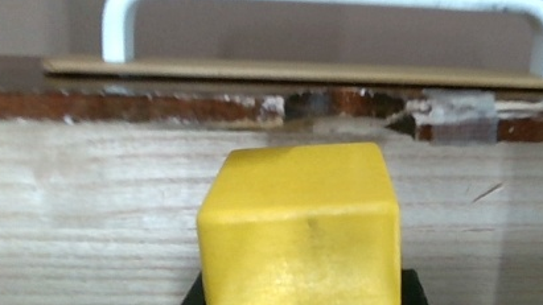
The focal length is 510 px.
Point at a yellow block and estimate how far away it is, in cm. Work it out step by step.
Position in the image: (300, 242)
Opposite edges: (202, 267), (399, 256)
Size in the image = sqrt((399 - 202)^2 + (267 - 256)^2) = 197 px
True size: about 4.9 cm
Depth = focal length * true size / size in the image = 510 * 4.9 / 197 = 12.7 cm
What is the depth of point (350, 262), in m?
0.127
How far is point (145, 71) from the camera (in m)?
0.167
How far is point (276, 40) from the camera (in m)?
0.328
